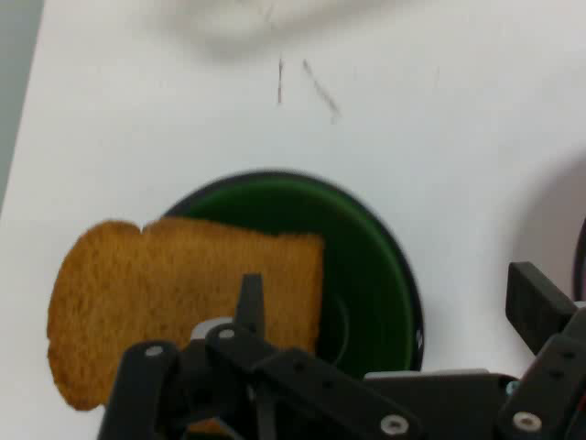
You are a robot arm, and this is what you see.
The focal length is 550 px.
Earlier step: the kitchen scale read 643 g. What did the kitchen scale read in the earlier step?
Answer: The kitchen scale read 643 g.
Given 200 mm, is the spot at pixel <42, 293> nearer the camera than that?
Answer: Nope.
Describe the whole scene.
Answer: A slice of browned bread rests partly over a round green dish with a dark rim on a white surface. Black gripper parts with silver screws reach in from the bottom of the view. There are a couple of dark marks on the white surface above the dish.
The spot at pixel <87, 282> is how far from the camera, in millimetres?
Answer: About 238 mm.
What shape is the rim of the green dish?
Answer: The rim of the green dish is round.
What's the straight distance from the toast at <166, 302> over to the spot at pixel <259, 89>, in millimetres?
Answer: About 138 mm.
Tell me the distance between the camera and the toast at <166, 302>. [millimetres]
Answer: About 237 mm.
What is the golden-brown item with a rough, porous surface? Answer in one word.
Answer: Bread
